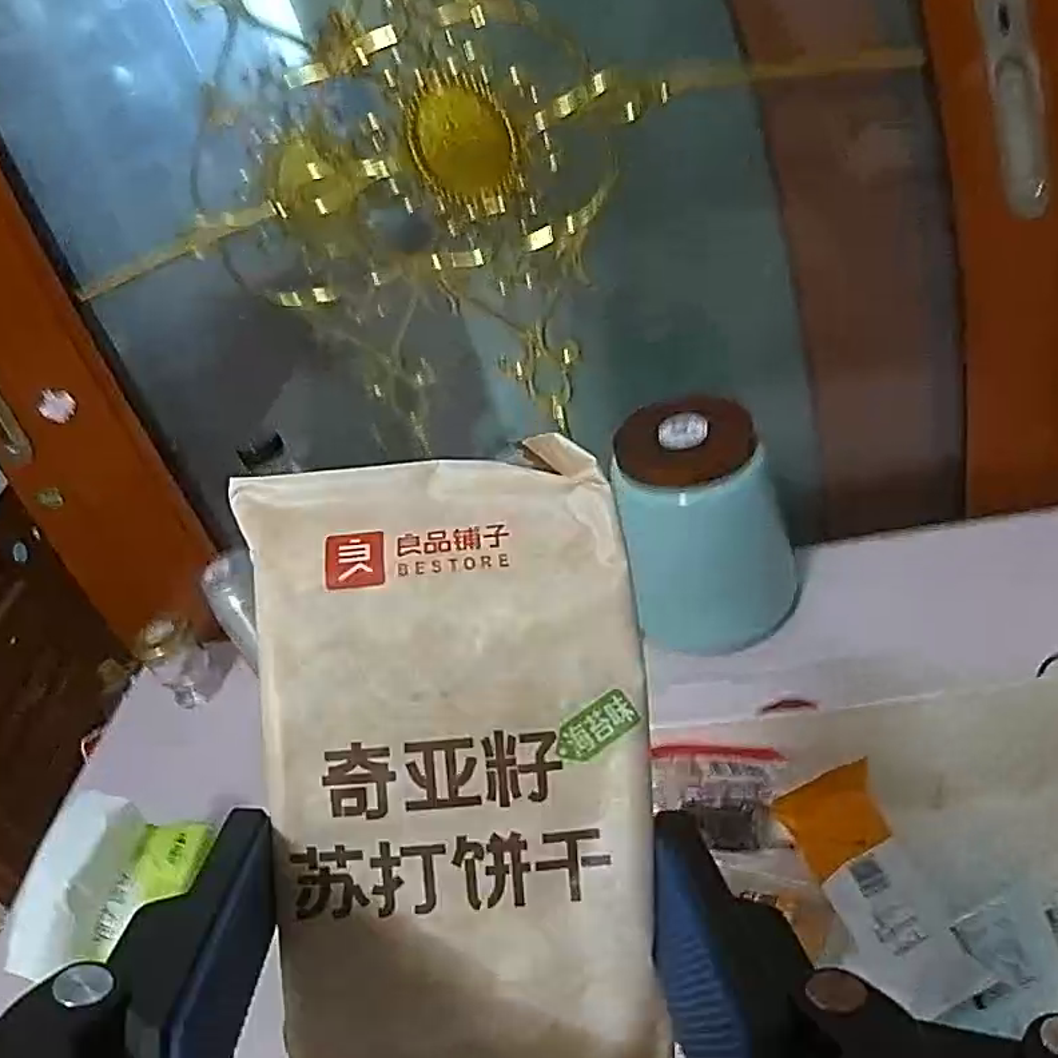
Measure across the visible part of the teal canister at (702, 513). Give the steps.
Physical size ≈ 16.2 cm
Edge pixels: (680, 399), (729, 650)
Apparent size = √((729 − 680)² + (650 − 399)²) = 256 px
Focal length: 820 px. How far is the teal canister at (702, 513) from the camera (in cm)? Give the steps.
Distance = focal length × physical size / apparent size = 820 × 16.2 / 256 = 51.9 cm
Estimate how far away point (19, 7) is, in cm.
38.1
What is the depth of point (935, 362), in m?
0.482
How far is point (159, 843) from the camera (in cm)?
46.0
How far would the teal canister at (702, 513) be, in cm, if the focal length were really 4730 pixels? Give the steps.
Distance = focal length × physical size / apparent size = 4730 × 16.2 / 256 = 299.3 cm
